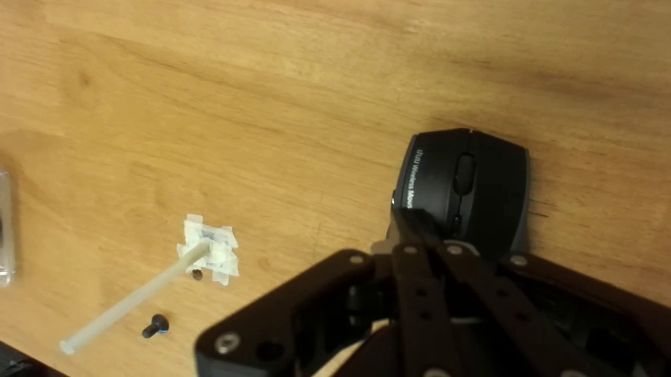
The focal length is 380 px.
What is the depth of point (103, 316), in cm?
19.4
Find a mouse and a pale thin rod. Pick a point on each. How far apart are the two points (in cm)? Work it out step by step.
Mouse: pixel (490, 184), depth ≈ 17.4 cm
Pale thin rod: pixel (137, 298), depth ≈ 21.0 cm
Gap in the image plane ≈ 18.9 cm
Depth gap = 21.0 - 17.4 = 3.6 cm
Total distance = √(gap in the image plane² + depth gap²) = √(18.9² + 3.6²) = 19.2 cm
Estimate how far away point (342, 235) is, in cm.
23.1
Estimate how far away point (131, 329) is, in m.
0.310
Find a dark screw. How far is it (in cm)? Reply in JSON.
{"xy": [155, 325], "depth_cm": 29.1}
